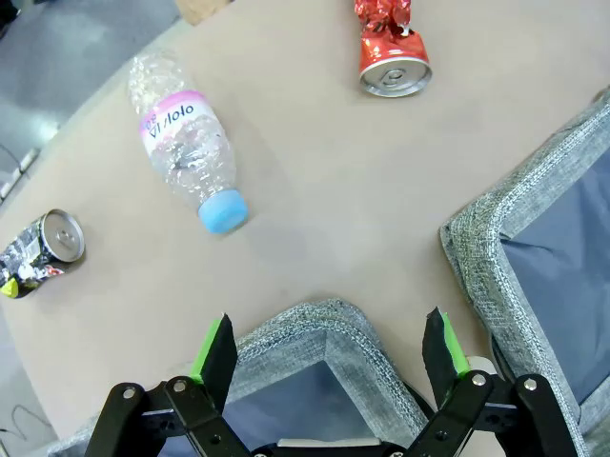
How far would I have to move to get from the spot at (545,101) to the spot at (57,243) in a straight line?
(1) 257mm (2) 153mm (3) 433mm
3
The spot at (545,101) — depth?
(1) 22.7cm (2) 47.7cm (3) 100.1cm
1
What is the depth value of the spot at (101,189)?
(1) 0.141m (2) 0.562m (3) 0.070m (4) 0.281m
4
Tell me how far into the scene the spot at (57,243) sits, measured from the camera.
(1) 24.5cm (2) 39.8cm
1
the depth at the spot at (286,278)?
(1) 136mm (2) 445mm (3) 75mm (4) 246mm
4
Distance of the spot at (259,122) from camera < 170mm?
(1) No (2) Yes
1
